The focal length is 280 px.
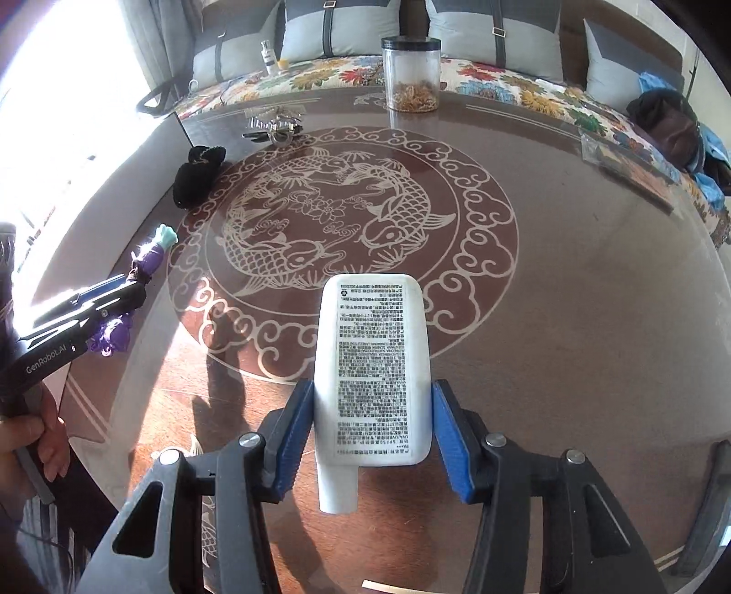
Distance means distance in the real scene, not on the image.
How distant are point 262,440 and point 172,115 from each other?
0.470 m

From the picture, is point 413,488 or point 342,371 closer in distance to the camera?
point 342,371

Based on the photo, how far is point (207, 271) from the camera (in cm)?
23.2

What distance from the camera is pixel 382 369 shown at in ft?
0.390

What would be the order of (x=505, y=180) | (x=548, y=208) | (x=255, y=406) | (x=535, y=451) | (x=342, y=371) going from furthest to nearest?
(x=505, y=180) > (x=548, y=208) > (x=255, y=406) > (x=535, y=451) > (x=342, y=371)

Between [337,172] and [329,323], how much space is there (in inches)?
8.35

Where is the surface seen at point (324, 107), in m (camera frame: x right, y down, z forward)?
(-0.075, -0.341, 0.369)

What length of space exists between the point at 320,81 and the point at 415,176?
0.703 m

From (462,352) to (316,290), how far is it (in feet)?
0.375

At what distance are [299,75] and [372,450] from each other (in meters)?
1.093

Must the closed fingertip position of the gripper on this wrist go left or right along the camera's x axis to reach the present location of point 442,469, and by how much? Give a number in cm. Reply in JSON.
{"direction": "right", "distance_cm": 4.2}

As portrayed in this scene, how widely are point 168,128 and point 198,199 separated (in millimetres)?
166

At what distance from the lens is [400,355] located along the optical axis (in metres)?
0.122

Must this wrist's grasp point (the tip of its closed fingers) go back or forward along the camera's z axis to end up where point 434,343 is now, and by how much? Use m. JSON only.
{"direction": "forward", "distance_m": 0.052}

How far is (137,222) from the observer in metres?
0.286

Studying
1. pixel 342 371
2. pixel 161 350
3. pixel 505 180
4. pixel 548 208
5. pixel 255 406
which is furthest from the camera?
pixel 505 180

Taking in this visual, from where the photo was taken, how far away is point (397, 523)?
13.4cm

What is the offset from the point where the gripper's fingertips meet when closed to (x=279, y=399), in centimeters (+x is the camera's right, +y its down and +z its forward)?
(-6.1, 2.0, 4.6)

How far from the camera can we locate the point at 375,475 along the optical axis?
0.149 m

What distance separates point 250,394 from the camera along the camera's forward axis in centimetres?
17.8

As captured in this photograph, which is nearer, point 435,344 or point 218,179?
point 435,344

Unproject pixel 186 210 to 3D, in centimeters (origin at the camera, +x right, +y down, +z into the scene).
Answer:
(-23.4, -13.2, 28.5)

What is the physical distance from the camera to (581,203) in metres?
0.230

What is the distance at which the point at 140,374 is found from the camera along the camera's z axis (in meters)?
0.192

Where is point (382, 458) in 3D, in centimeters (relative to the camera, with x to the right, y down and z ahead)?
(0.5, 5.9, 10.3)

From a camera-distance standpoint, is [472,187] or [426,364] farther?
[472,187]

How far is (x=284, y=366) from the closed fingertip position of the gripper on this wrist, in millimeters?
81
